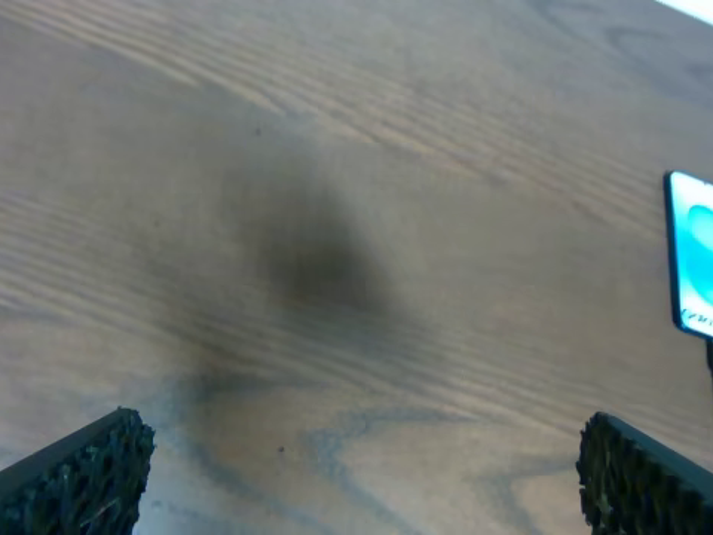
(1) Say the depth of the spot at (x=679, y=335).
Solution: 0.365 m
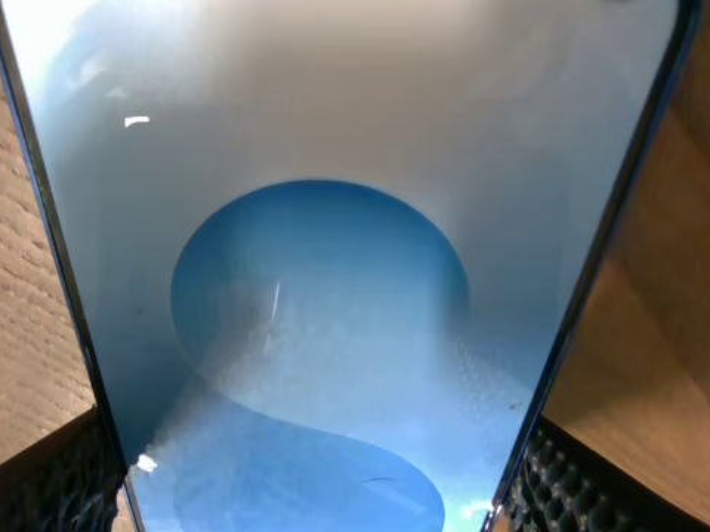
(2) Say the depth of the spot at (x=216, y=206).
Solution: 0.061 m
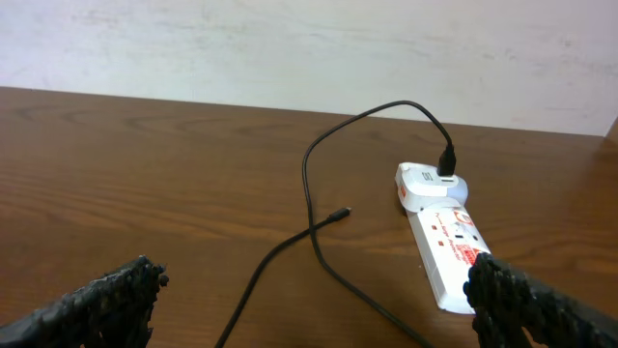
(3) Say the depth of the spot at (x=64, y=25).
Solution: 0.545 m
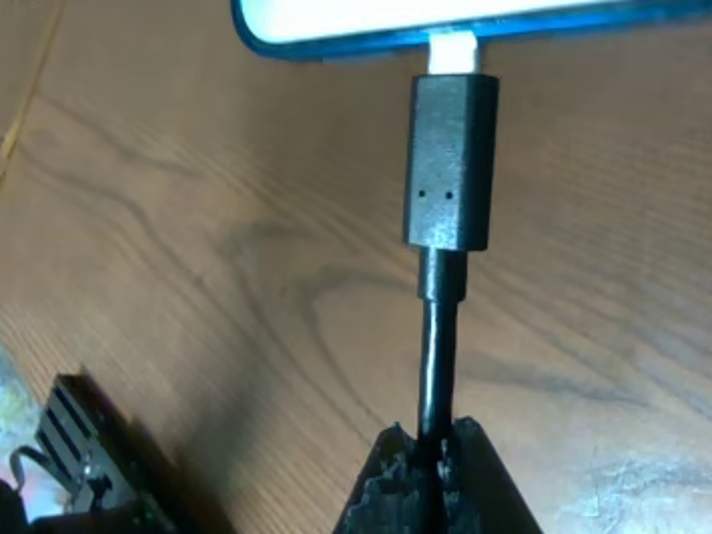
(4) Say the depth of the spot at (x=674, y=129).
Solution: 0.257 m
